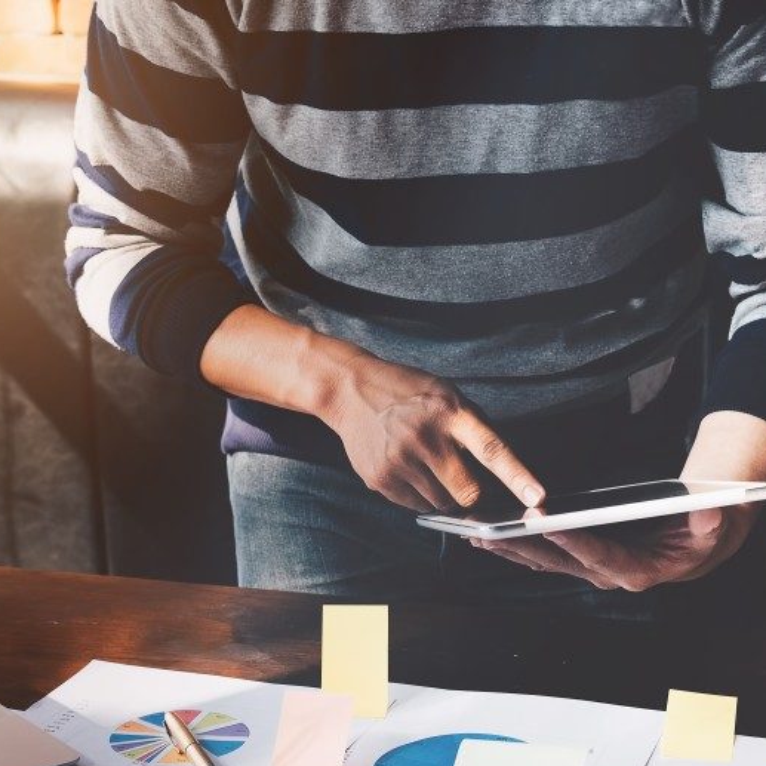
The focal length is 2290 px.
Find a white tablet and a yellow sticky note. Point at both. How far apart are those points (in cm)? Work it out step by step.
White tablet: pixel (600, 508), depth ≈ 163.2 cm
Yellow sticky note: pixel (357, 654), depth ≈ 136.0 cm
Difference in the image plane ≈ 17.8 cm
Depth difference = 163.2 - 136.0 = 27.2 cm
Total distance = √(difference in the image plane² + depth difference²) = √(17.8² + 27.2²) = 32.5 cm
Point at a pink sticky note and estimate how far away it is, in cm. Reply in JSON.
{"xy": [310, 745], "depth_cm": 126.0}
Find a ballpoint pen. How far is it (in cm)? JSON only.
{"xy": [197, 757], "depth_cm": 124.5}
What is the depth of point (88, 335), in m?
1.837
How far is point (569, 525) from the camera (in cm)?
164.6
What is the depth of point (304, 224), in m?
1.637
